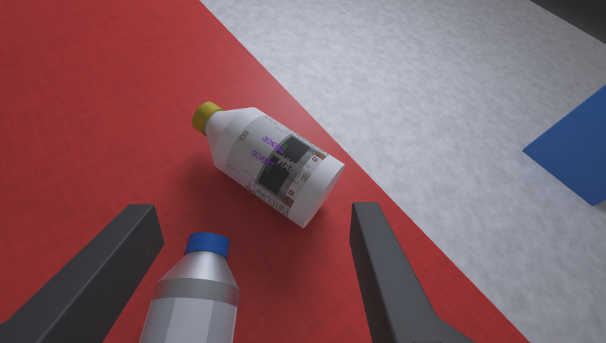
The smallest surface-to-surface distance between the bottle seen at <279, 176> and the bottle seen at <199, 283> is 4 cm.
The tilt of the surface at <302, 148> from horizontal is 11°.
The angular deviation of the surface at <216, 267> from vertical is 47°.
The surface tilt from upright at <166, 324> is 69°.
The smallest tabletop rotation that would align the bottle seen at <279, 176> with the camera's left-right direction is 33°.
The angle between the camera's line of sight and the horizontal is 54°.
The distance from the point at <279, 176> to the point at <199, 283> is 9 cm.
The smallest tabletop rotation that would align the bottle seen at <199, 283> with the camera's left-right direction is 89°.
